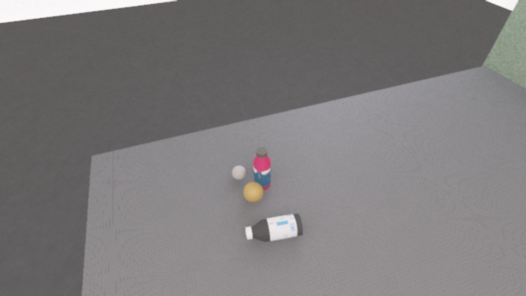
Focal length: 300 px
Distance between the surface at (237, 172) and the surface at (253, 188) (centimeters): 9 centimetres
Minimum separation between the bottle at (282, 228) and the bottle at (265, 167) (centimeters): 12 centimetres
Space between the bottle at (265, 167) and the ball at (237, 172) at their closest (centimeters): 3 centimetres
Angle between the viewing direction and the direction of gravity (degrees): 46°
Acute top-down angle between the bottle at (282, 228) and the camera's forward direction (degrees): 80°
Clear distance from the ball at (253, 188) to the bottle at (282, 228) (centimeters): 7 centimetres
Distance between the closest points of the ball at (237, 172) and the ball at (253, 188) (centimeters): 4 centimetres
